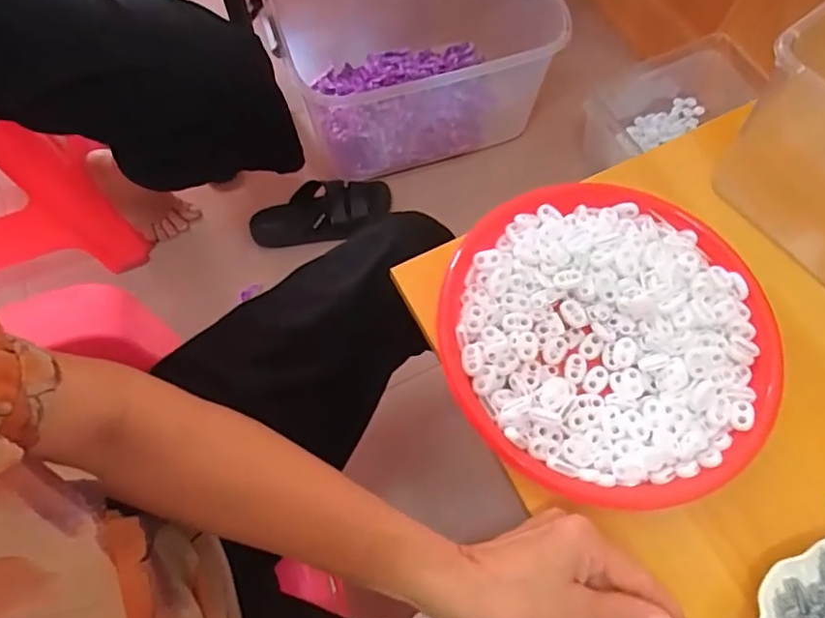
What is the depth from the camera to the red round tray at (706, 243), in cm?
41.5
